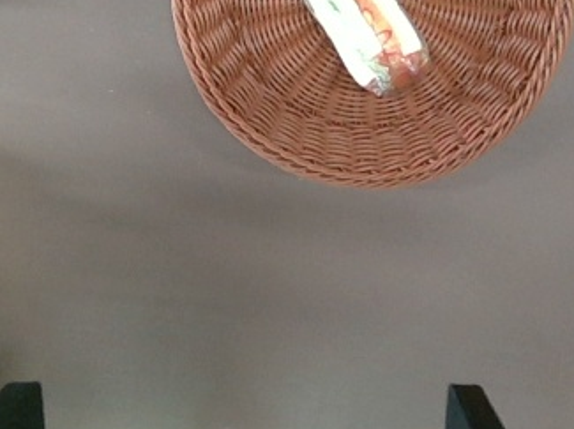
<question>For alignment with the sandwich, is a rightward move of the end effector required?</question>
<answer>yes</answer>
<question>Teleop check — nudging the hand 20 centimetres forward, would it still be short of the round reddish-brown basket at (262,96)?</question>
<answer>yes</answer>
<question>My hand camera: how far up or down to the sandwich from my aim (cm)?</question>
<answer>up: 11.8</answer>
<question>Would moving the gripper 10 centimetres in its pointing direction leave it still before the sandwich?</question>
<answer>yes</answer>
